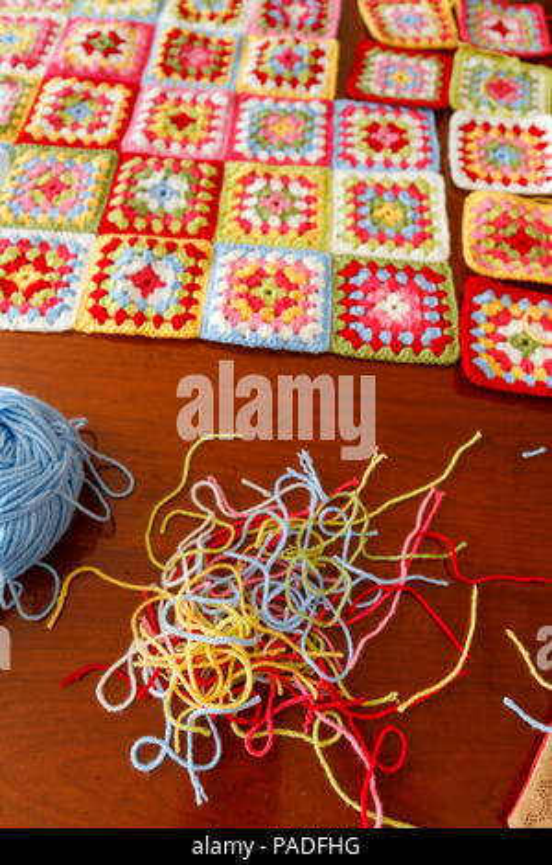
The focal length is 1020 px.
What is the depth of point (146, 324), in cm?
77.3
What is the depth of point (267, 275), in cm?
79.9
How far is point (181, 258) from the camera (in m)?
0.803
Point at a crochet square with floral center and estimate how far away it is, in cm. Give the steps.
Location: (146, 288)
Opposite edges: (81, 304), (207, 273)
Size in pixels = sqrt((207 - 81)**2 + (304 - 273)**2) = 130 px
True size ~ 10.0 cm
Distance = focal length * true size / size in pixels = 1020 * 10.0 / 130 = 78.5 cm
